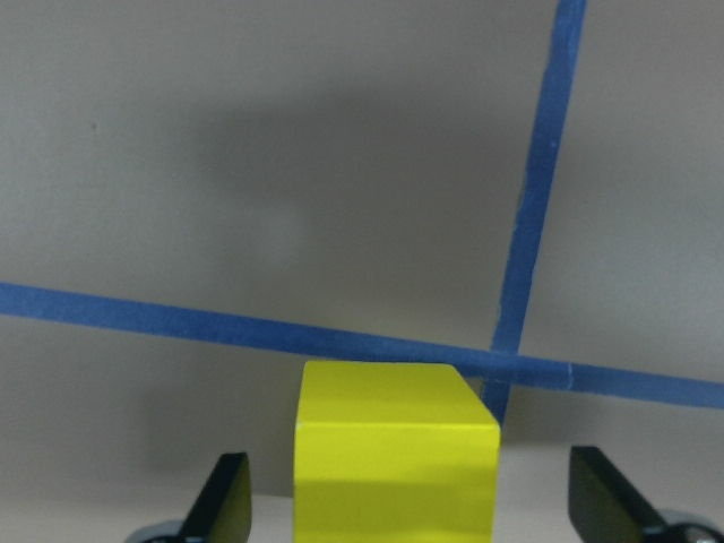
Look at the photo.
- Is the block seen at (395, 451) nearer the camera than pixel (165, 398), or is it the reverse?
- the block seen at (395, 451)
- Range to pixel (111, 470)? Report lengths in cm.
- roughly 17.2 cm
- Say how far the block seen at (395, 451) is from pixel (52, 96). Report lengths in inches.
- roughly 5.6 in
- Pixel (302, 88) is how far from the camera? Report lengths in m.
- roughly 0.162 m
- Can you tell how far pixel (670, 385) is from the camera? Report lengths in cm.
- roughly 18.4 cm
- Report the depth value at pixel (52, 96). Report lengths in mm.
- roughly 157 mm
